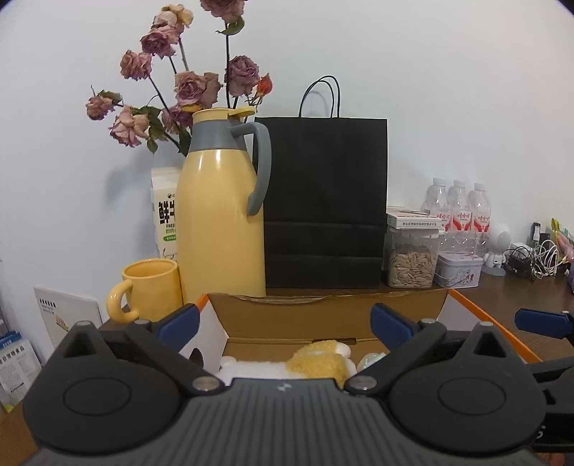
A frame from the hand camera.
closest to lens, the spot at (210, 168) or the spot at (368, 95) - The spot at (210, 168)
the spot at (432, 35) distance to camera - 0.466 m
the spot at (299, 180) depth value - 0.483 m
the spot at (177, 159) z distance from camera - 0.591 m
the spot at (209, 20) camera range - 0.497 m
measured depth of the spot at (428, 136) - 0.538 m
